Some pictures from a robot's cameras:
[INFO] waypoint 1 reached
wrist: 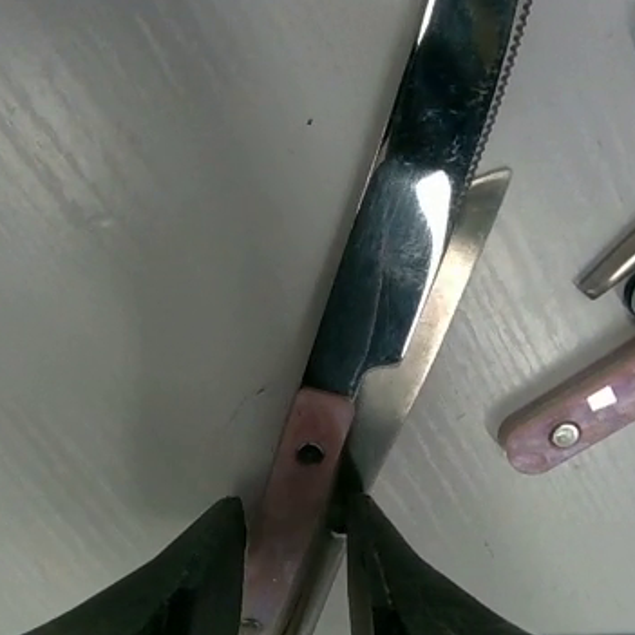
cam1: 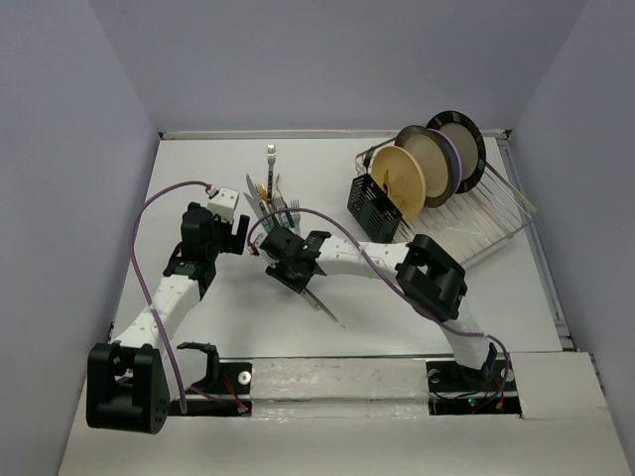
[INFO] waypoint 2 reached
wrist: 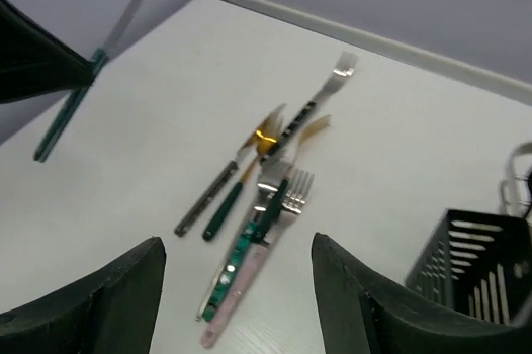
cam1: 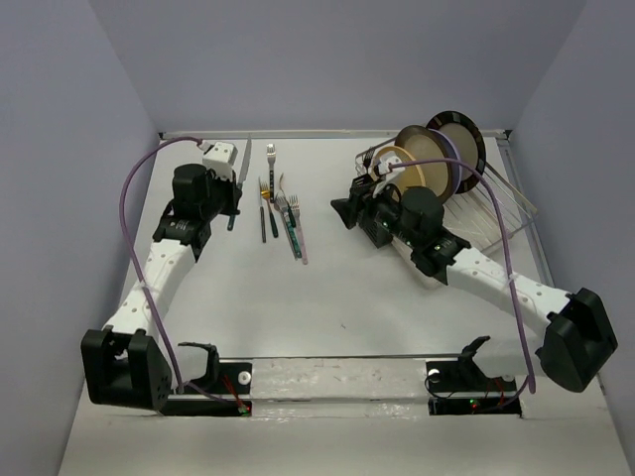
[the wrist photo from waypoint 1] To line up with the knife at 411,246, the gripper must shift right.
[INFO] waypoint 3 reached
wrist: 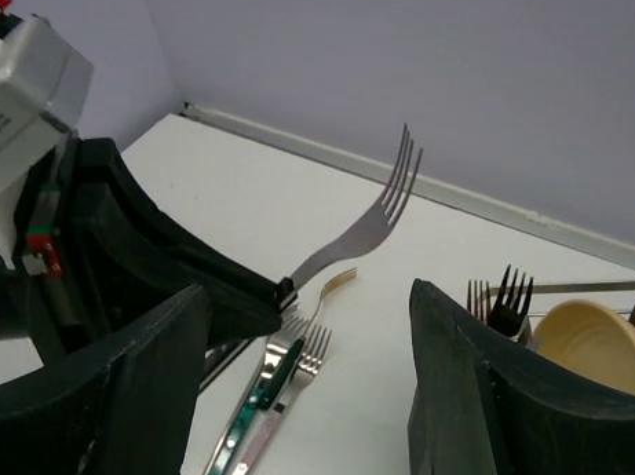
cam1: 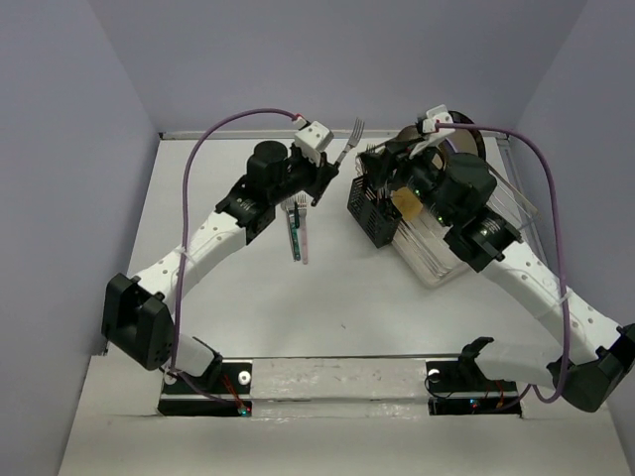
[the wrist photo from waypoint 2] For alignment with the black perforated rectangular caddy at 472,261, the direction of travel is right.
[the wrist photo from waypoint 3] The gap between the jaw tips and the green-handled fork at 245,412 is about 42 cm.
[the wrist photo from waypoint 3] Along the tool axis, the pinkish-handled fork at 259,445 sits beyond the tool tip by 9 cm.
